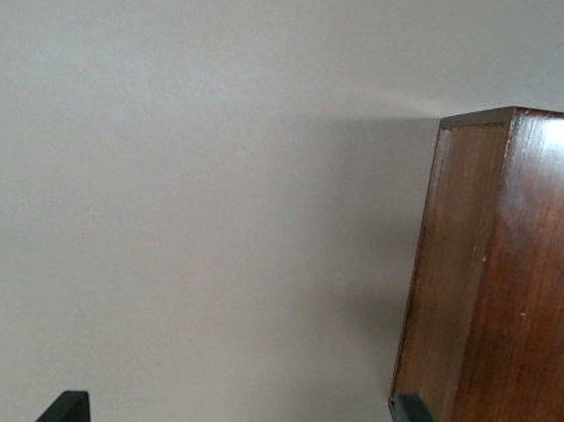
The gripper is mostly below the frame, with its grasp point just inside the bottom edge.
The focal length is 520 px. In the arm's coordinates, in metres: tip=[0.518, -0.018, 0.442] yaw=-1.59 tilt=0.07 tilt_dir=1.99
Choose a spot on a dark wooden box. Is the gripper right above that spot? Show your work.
Dark wooden box: pixel (551, 338)
Spot straight below the gripper: (290, 232)
Offset right in the picture ≈ 0.205 m
Offset up in the picture ≈ -0.056 m
Picture right, in the arm's axes = (cos(yaw), sin(yaw)) = (cos(-1.59), sin(-1.59)) = (-0.019, -1.000)
Picture up, in the arm's axes = (-sin(yaw), cos(yaw)) = (1.000, -0.019)
Move = offset right * picture right + offset up * picture up = 0.205 * (-0.019, -1.000) + (-0.056) * (1.000, -0.019) = (-0.060, -0.204) m
New position = tip + move = (0.518, -0.018) + (-0.060, -0.204) = (0.458, -0.222) m
Distance to move = sqrt((-0.060)^2 + (-0.204)^2) = 0.213 m
Lined up (within 0.02 m)? 0.213 >= 0.02, so no
